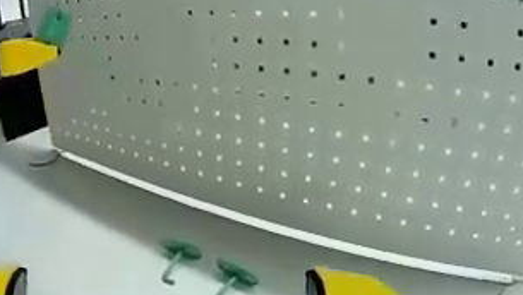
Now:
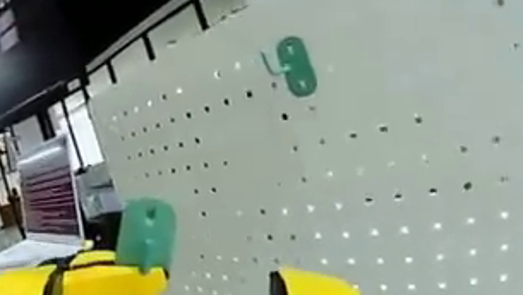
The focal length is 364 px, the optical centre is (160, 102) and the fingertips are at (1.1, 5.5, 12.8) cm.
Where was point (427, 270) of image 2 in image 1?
[287, 136]
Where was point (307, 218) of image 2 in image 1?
[187, 69]
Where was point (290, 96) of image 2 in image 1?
out of view
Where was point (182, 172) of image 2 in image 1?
[84, 1]
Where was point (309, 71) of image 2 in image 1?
out of view
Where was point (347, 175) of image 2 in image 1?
[224, 38]
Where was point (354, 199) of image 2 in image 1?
[227, 61]
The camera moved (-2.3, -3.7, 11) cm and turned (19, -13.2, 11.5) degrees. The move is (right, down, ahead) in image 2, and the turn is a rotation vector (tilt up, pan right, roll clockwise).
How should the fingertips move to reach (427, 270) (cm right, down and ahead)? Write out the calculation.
In image 1: (287, 136)
Lens distortion: too large to triangulate
Depth by eye ≈ 19.0 cm
Right of the camera ≈ 19.5 cm
Down from the camera ≈ 12.2 cm
From the fingertips = (right, down, depth) − fingertips = (19.5, 12.2, 19.0) − (1.1, 5.5, 12.8) = (18.4, 6.7, 6.2) cm
Between the fingers? no
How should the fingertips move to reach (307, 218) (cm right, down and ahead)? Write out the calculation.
In image 1: (187, 69)
Lens distortion: too large to triangulate
Depth by eye ≈ 26.9 cm
Right of the camera ≈ 12.1 cm
Down from the camera ≈ 9.5 cm
From the fingertips = (right, down, depth) − fingertips = (12.1, 9.5, 26.9) − (1.1, 5.5, 12.8) = (11.0, 4.0, 14.1) cm
Between the fingers? no
